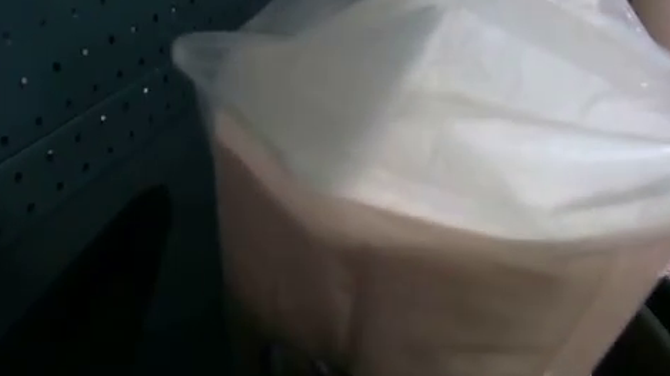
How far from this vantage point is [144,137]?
0.392m

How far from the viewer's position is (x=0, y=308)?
0.854 feet

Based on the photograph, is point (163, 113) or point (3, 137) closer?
point (3, 137)

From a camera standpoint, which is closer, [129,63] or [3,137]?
[3,137]

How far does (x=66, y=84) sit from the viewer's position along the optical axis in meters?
0.308

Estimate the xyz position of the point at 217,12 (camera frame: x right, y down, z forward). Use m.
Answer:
(-0.116, -0.174, 0.466)

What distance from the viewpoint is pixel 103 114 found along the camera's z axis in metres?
0.345

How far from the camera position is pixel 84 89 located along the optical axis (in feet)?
1.065

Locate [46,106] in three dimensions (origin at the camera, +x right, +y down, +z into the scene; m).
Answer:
(-0.186, -0.053, 0.296)

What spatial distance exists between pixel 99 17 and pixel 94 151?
9.5 centimetres

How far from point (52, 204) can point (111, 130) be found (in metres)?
0.076

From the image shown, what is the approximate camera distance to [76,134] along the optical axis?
0.326m

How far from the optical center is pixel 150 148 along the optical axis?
0.399 meters

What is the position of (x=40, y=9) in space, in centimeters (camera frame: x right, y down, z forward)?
(-18.0, -10.9, 28.2)

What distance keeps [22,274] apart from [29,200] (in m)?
0.048

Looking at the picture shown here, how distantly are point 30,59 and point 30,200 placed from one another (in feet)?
0.290

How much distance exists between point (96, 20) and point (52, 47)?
44mm

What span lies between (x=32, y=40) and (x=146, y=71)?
107 mm

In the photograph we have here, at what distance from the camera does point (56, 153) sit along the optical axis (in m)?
0.309

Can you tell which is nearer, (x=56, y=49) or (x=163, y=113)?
(x=56, y=49)

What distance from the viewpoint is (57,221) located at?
31.3cm
